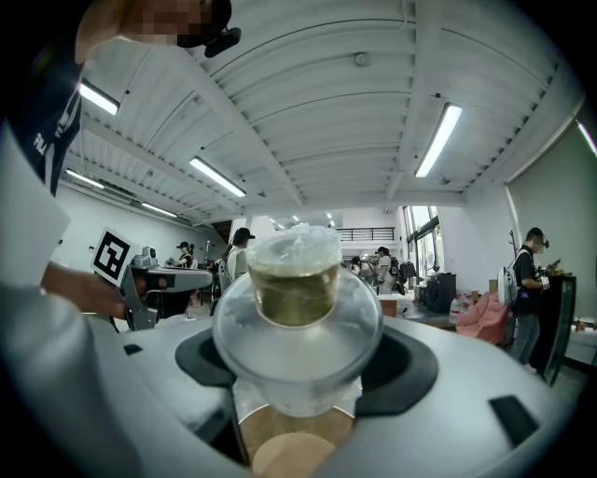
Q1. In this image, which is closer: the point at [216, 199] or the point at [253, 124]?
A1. the point at [253, 124]

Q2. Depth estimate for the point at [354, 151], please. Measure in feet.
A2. 6.0 feet

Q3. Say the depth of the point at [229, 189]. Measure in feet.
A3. 7.9 feet

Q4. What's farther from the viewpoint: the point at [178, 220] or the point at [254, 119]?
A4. the point at [178, 220]

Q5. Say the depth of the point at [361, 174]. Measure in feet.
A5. 7.6 feet

